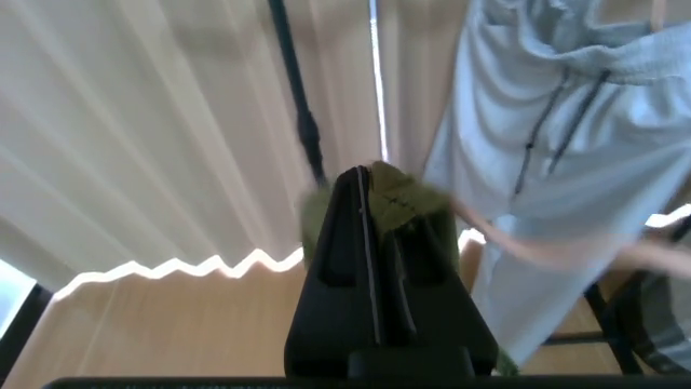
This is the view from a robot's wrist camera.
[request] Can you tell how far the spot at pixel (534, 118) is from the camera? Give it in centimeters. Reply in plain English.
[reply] 44.4 cm.
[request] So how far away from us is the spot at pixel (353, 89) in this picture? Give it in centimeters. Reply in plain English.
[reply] Around 68.5 cm.
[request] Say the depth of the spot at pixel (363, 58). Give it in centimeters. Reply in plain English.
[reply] Roughly 63.4 cm from the viewpoint.
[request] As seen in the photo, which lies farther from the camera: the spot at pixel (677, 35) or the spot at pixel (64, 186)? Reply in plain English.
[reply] That's the spot at pixel (64, 186).
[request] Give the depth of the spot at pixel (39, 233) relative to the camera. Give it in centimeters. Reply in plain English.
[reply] Roughly 105.6 cm from the viewpoint.
